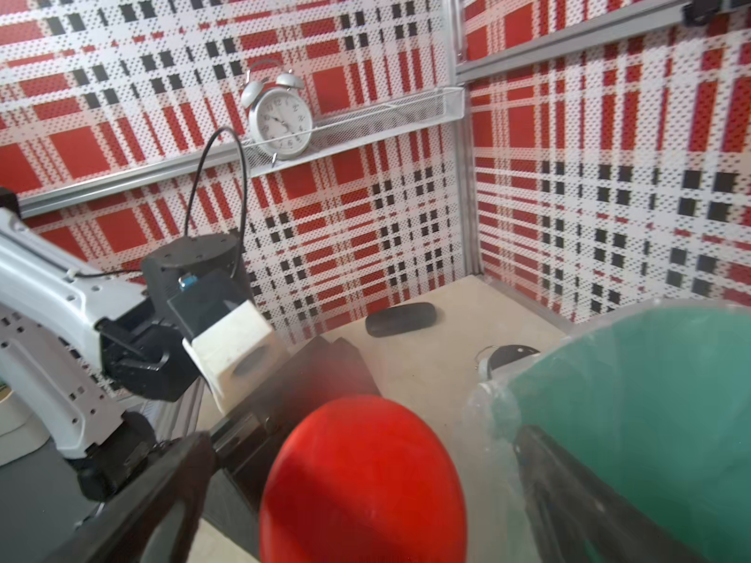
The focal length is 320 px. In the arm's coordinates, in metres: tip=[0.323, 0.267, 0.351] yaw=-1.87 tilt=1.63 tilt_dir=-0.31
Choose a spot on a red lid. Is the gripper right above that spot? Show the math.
Red lid: at (360, 482)
Spot straight below the gripper: (362, 456)
Error right in the image ≈ 0.000 m
Error up in the image ≈ -0.007 m
Image right, in the arm's axes = (cos(yaw), sin(yaw)) = (cos(-1.87), sin(-1.87)) = (-0.295, -0.956)
Image up, in the arm's axes = (-sin(yaw), cos(yaw)) = (0.956, -0.295)
Move = error right × image right + error up × image up = 0.000 × (-0.295, -0.956) + (-0.007) × (0.956, -0.295) = (-0.007, 0.002) m
Target = tip + move = (0.323, 0.267) + (-0.007, 0.002) = (0.316, 0.269) m
Length of the move = √((-0.007)² + 0.002²) = 0.007 m
Lined up (within 0.02 m)? 0.007 < 0.02, so yes
